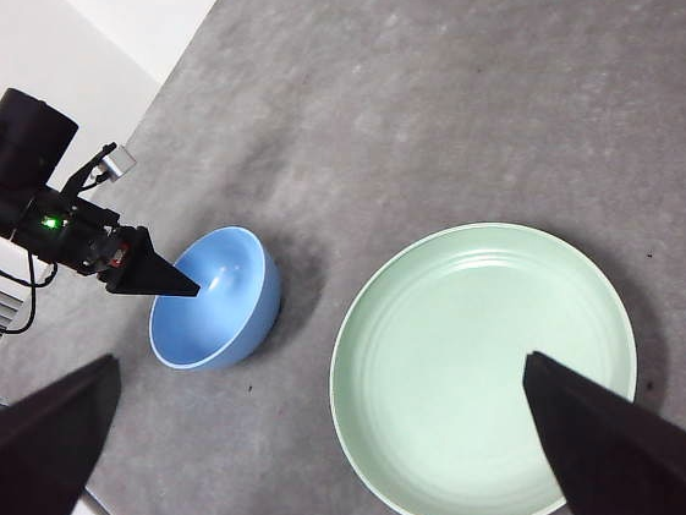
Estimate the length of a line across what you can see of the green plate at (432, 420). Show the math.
Real size ≈ 19.6 cm
Opposite edges: (391, 505), (563, 241)
Apparent size = √((563 - 391)² + (505 - 241)²) = 315 px
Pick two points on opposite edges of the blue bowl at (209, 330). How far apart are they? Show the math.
Real size ≈ 12.7 cm
Opposite edges: (181, 369), (256, 237)
Apparent size = √((256 - 181)² + (369 - 237)²) = 152 px
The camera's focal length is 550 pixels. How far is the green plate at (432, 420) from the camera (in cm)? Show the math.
Depth = focal length × real size / apparent size = 550 × 19.6 / 315 = 34.2 cm
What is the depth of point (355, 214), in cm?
50.8
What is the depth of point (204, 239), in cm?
52.9
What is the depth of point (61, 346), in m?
0.680
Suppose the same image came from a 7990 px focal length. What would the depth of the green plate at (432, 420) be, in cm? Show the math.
Depth = focal length × real size / apparent size = 7990 × 19.6 / 315 = 497.2 cm
